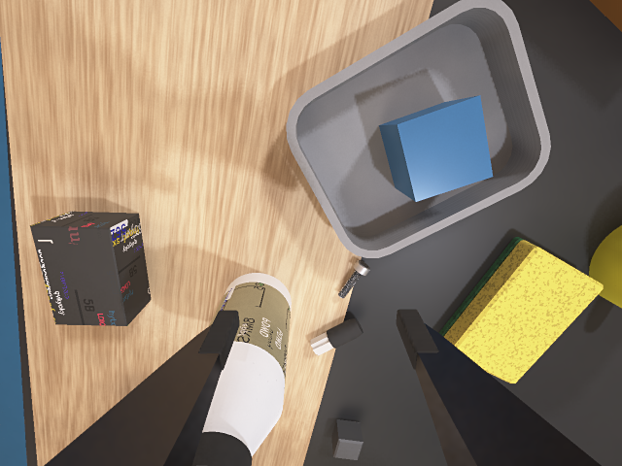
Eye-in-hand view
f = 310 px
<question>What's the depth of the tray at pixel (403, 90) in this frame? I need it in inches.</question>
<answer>approx. 7.6 in</answer>
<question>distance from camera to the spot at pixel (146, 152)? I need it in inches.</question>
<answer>approx. 8.1 in</answer>
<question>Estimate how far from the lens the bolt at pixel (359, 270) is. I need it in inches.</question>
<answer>approx. 8.7 in</answer>
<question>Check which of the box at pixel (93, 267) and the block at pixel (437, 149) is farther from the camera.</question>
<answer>the box</answer>
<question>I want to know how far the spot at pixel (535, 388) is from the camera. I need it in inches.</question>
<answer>approx. 10.9 in</answer>
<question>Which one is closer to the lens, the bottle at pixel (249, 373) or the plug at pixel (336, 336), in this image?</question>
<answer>the bottle</answer>
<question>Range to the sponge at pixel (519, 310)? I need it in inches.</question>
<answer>approx. 8.7 in</answer>
